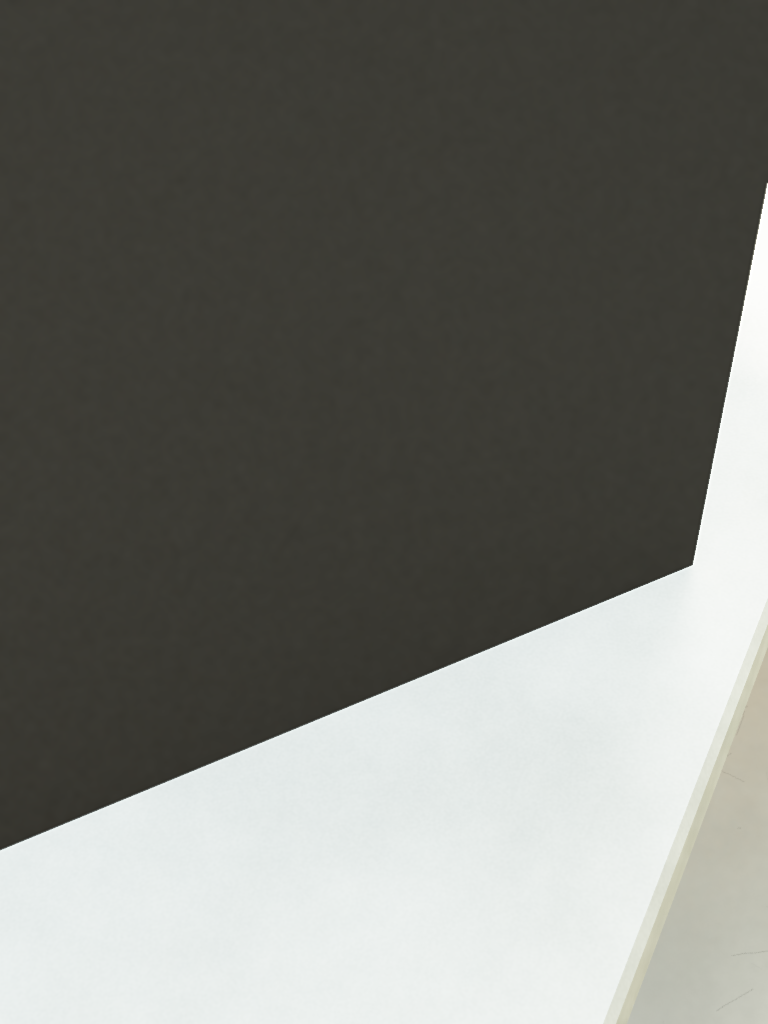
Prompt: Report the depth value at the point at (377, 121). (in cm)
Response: 23.0 centimetres

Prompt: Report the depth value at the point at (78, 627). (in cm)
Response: 26.7 centimetres

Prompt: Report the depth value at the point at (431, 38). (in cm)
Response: 22.5 centimetres

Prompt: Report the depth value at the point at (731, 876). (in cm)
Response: 98.7 centimetres

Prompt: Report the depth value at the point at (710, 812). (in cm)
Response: 102.5 centimetres

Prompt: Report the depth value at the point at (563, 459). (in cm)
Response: 30.4 centimetres

